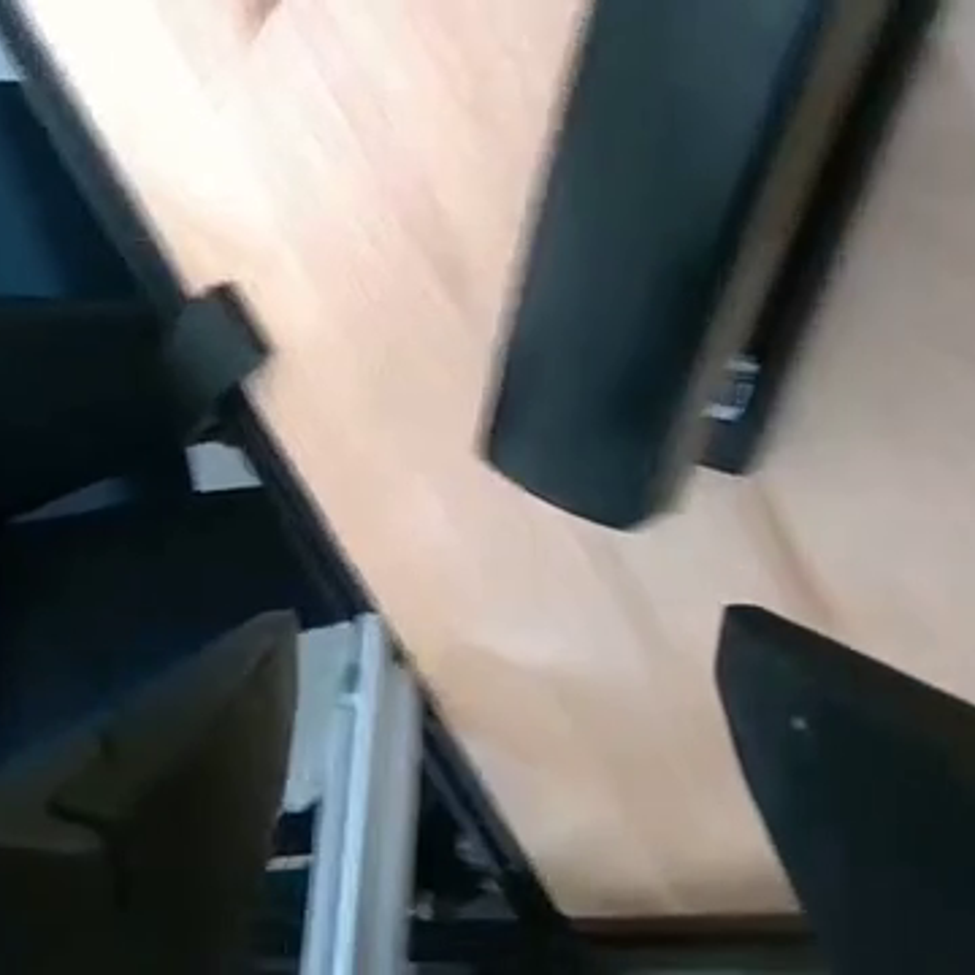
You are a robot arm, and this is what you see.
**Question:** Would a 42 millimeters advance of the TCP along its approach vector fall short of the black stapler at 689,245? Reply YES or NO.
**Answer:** NO

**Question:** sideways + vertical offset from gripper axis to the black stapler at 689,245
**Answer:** right by 25 millimeters / up by 46 millimeters

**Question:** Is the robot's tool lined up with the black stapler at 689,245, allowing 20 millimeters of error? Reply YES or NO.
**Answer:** NO

